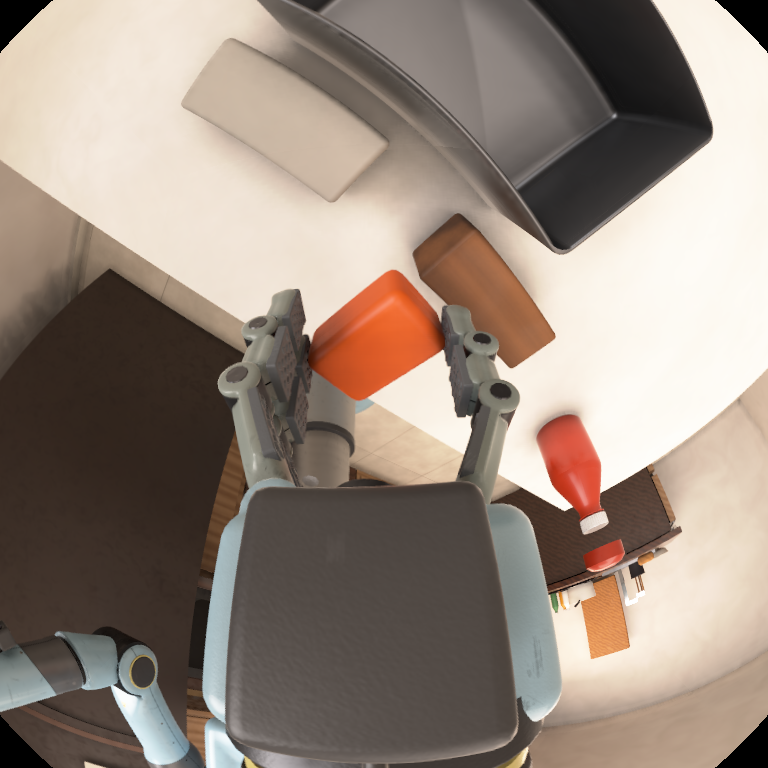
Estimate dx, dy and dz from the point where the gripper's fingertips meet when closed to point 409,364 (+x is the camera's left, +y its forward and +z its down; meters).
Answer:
(-0.017, -0.001, 0.016)

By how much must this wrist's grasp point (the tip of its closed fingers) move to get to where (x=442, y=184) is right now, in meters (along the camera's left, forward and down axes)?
(-0.046, 0.039, -0.117)

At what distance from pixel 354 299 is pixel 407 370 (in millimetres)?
43

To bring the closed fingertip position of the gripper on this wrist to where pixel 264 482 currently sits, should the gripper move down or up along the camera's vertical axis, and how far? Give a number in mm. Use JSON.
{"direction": "down", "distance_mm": 47}

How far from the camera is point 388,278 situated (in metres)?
0.131

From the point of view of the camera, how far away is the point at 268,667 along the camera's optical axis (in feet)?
0.066

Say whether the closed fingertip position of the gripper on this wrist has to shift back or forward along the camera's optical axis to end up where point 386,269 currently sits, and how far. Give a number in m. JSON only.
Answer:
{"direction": "forward", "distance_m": 0.087}

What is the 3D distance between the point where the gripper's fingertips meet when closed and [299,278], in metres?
0.125

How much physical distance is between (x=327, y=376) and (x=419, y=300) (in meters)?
0.057

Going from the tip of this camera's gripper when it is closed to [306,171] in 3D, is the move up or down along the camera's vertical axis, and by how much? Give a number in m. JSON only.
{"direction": "up", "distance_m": 0.090}

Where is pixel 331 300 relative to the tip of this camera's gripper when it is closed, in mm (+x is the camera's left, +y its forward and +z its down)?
(40, 105, -45)

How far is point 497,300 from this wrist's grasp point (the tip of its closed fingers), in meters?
0.104

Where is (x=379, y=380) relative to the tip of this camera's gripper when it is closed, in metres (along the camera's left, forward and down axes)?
(-0.003, 0.006, 0.023)

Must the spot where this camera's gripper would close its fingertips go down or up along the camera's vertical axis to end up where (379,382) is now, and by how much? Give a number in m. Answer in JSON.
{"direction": "down", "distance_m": 0.024}

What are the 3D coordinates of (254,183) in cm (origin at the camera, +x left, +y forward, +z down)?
(9.3, 17.4, -14.5)

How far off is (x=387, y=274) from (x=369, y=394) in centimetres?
6.1

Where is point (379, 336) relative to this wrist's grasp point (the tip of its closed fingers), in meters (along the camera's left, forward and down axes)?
(-0.003, -0.012, 0.005)

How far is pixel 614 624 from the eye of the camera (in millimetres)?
1696

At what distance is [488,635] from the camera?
0.074 ft

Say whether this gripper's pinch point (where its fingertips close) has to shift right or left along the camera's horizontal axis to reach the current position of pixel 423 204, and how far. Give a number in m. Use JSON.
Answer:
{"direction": "right", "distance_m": 0.033}
